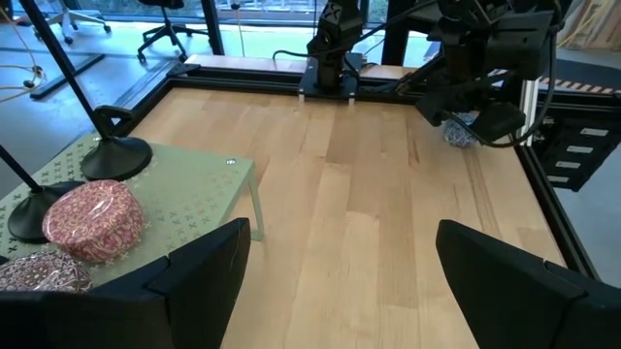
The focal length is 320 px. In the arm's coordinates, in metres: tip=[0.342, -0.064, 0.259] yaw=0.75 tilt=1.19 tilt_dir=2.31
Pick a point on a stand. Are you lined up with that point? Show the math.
Stand: pixel (26, 216)
Spot straight below the gripper: below the picture
Offset right in the picture ≈ -0.256 m
Offset up in the picture ≈ 0.110 m
Picture right, in the arm's axes = (cos(yaw), sin(yaw)) = (cos(0.75), sin(0.75)) = (0.732, 0.682)
Picture up, in the arm's axes = (-sin(yaw), cos(yaw)) = (-0.682, 0.732)
Move = offset right × picture right + offset up × picture up = -0.256 × (0.732, 0.682) + 0.110 × (-0.682, 0.732) = (-0.262, -0.094) m
Target = tip + move = (0.342, -0.064) + (-0.262, -0.094) = (0.080, -0.158) m
Length of the move = √((-0.262)² + (-0.094)²) = 0.278 m
Lined up (within 0.02 m)? 0.278 ≥ 0.02, so no
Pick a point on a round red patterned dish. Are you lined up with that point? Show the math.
Round red patterned dish: pixel (93, 218)
Spot straight below the gripper: below the picture
Offset right in the picture ≈ -0.173 m
Offset up in the picture ≈ 0.084 m
Picture right, in the arm's axes = (cos(yaw), sin(yaw)) = (cos(0.75), sin(0.75)) = (0.732, 0.682)
Picture up, in the arm's axes = (-sin(yaw), cos(yaw)) = (-0.682, 0.732)
Move = offset right × picture right + offset up × picture up = -0.173 × (0.732, 0.682) + 0.084 × (-0.682, 0.732) = (-0.184, -0.056) m
Target = tip + move = (0.342, -0.064) + (-0.184, -0.056) = (0.158, -0.120) m
Length of the move = √((-0.184)² + (-0.056)²) = 0.192 m
Lined up (within 0.02 m)? 0.192 ≥ 0.02, so no
